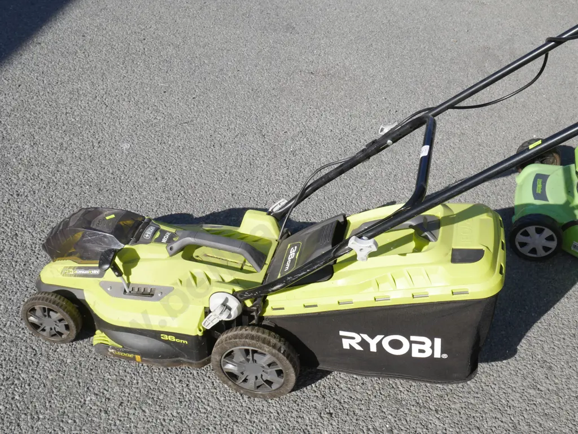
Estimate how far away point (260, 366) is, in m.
1.51
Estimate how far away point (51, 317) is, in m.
1.66
